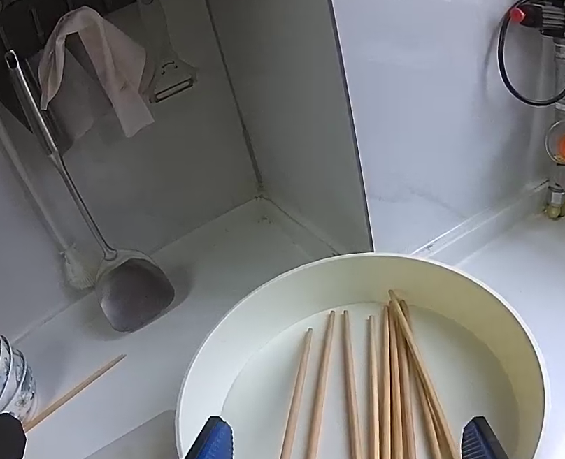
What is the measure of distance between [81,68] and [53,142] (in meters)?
0.090

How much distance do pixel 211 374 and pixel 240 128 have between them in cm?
35.6

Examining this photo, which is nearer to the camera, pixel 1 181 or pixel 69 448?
pixel 69 448

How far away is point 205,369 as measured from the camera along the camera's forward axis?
36.8 cm

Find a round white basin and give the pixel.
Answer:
(513, 340)

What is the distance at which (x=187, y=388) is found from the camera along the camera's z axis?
1.120 feet

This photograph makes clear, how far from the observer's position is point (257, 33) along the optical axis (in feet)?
1.397

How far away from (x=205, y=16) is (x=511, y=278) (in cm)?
49.7

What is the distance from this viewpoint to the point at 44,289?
54.3 centimetres

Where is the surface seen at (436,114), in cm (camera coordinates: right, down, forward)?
(14.2, -11.6, 38.7)

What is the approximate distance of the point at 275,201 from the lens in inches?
25.16

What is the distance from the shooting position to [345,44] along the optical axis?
31.3cm

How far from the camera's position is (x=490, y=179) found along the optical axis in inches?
18.42

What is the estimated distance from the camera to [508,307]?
31.4cm

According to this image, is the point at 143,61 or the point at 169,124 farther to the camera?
the point at 169,124

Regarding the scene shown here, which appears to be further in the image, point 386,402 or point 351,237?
point 351,237

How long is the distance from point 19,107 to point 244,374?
384 millimetres

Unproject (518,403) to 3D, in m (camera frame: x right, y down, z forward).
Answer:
(0.194, 0.138, 0.294)
